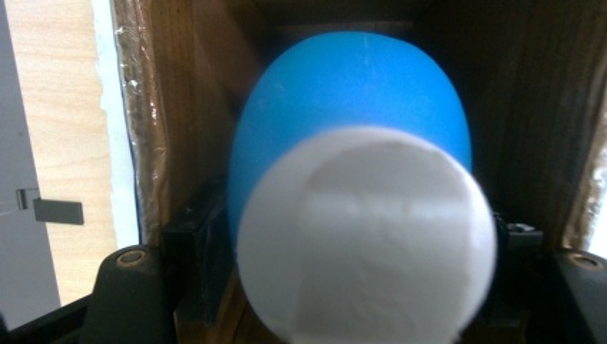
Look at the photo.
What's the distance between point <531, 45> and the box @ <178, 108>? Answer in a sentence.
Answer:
I'd say 9.3cm.
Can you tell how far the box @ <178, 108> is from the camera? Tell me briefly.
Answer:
8.1cm from the camera.
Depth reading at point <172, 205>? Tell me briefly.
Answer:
About 6.9cm from the camera.
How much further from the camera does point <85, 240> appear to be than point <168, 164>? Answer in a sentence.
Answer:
I'd say 20.7cm.
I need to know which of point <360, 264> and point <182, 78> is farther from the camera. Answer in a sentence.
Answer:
Point <182, 78> lies farther out.
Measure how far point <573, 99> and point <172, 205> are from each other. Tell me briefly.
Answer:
Estimated: 9.1cm.
